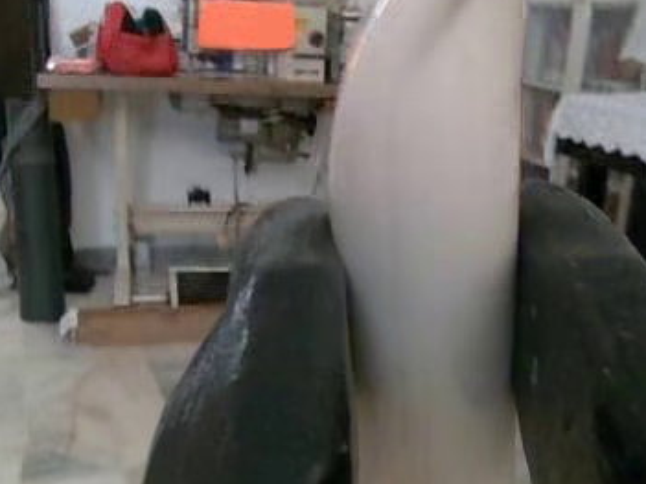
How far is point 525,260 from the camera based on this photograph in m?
0.078

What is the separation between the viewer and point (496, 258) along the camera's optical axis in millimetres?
80

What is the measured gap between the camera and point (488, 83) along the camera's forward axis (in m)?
0.077

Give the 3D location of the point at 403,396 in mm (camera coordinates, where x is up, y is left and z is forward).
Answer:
(-18, -10, 90)

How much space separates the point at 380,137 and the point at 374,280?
17 millimetres

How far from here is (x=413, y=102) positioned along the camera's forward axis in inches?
2.94

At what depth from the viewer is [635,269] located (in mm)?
71

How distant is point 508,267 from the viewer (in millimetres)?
80

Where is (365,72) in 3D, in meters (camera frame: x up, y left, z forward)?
(0.017, -0.004, 0.075)

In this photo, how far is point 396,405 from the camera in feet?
0.300

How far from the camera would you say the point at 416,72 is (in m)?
0.073

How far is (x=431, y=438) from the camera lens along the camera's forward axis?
3.62 inches

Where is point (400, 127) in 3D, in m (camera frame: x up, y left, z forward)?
(0.012, -0.008, 0.076)
